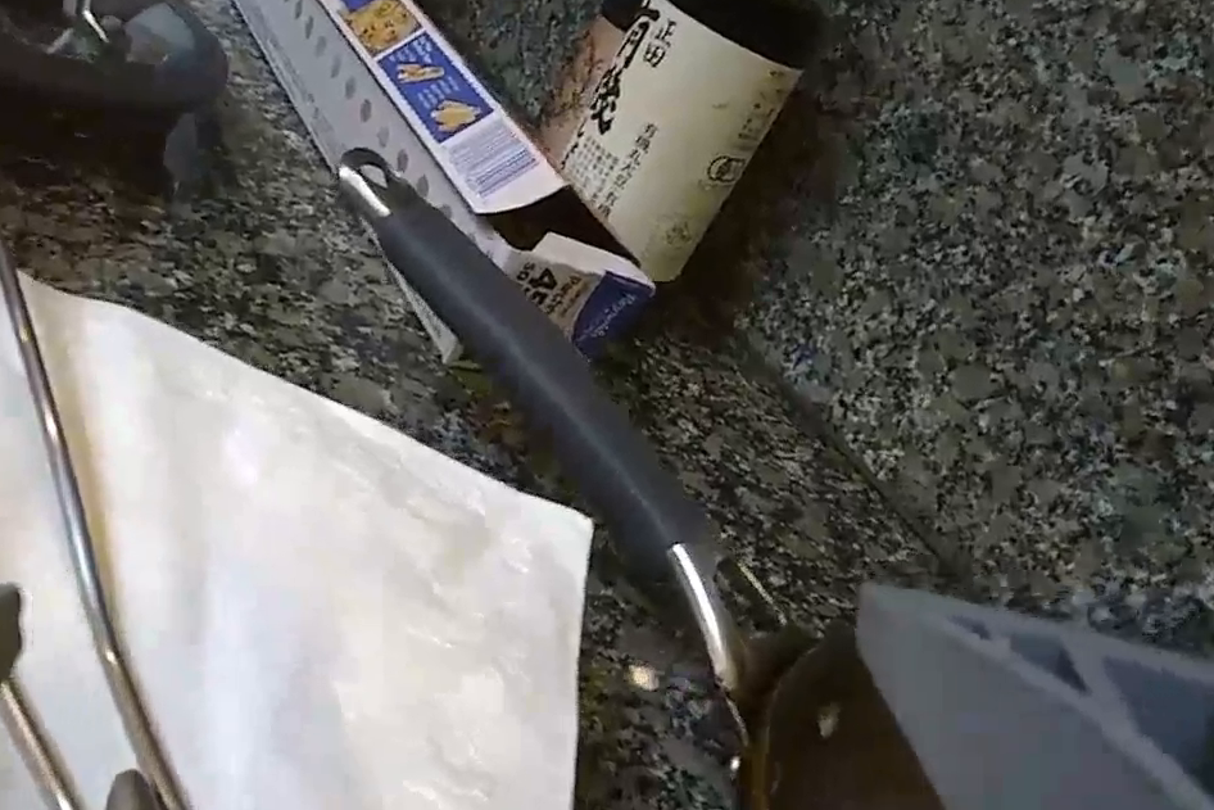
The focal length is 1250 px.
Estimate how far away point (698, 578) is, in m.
0.302
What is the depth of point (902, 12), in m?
0.520
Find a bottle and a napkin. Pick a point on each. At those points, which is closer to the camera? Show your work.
Bottle: at (721, 37), depth ≈ 45.9 cm
Napkin: at (344, 612), depth ≈ 23.0 cm
Compare the depths: 23.0 < 45.9
Closer: napkin
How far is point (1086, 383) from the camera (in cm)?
43.6
